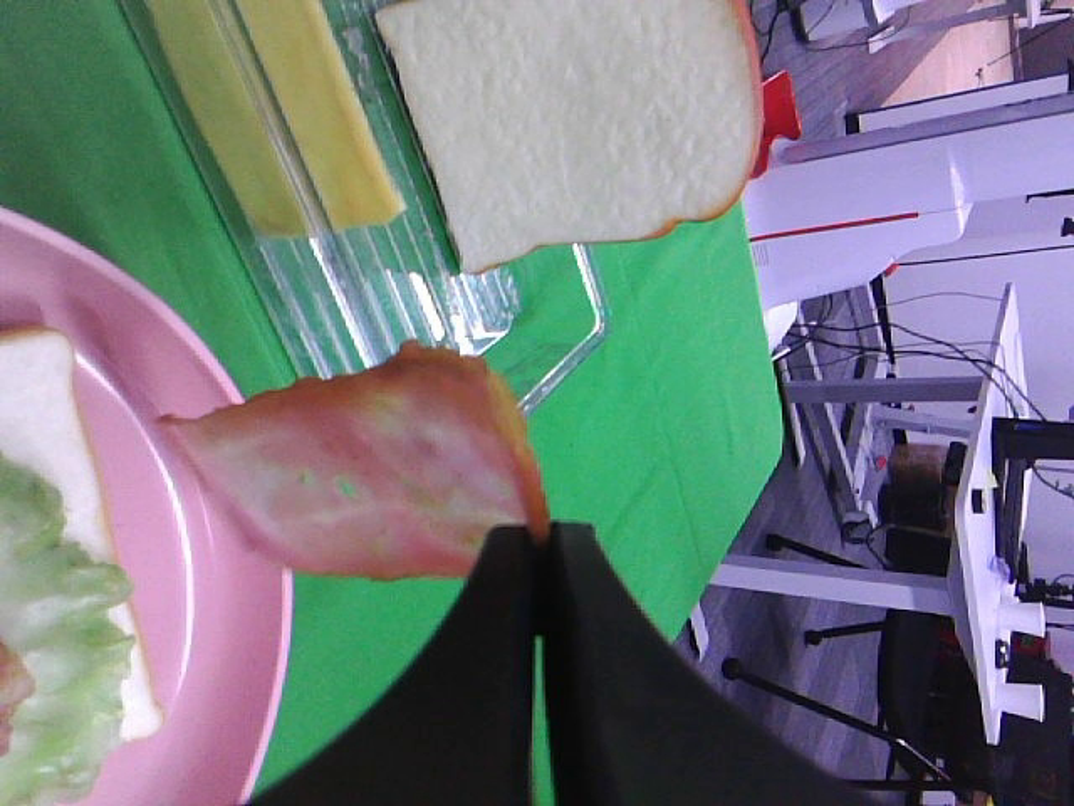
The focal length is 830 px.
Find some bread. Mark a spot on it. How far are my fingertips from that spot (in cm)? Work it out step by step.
Where the fingertips would meet: at (533, 583), depth ≈ 12.1 cm
Bread: at (591, 121), depth ≈ 30.2 cm
Forward = object depth - fingertip depth = 30.2 - 12.1 = 18.1 cm
Right of the fingertips ≈ 2.1 cm
Down from the fingertips ≈ -12.1 cm
Total distance = sqrt(forward^2 + right^2 + down^2) = sqrt(18.1^2 + 2.1^2 + (-12.1)^2) = 21.9 cm
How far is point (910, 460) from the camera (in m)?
3.50
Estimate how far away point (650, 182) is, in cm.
30.1
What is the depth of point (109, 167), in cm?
23.6
